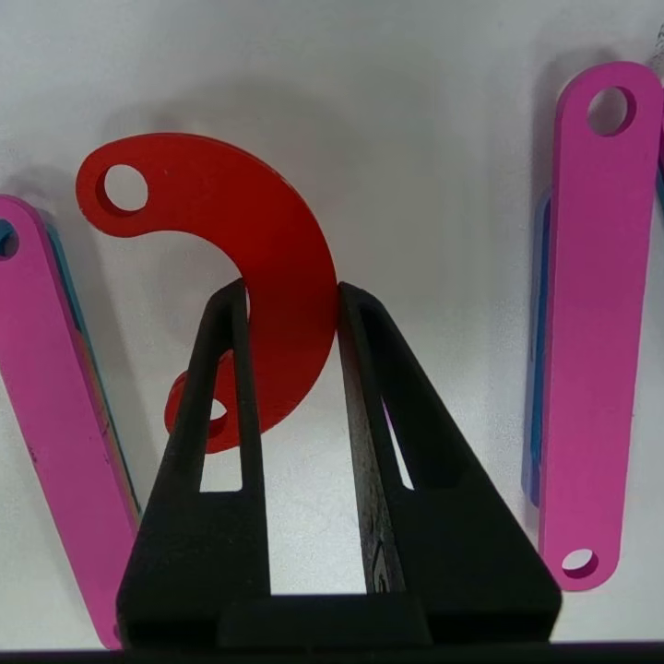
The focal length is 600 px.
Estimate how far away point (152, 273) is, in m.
0.142
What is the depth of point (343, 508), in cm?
16.3
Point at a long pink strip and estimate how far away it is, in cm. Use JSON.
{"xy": [603, 164], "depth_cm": 12.1}
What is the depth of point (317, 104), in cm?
13.0
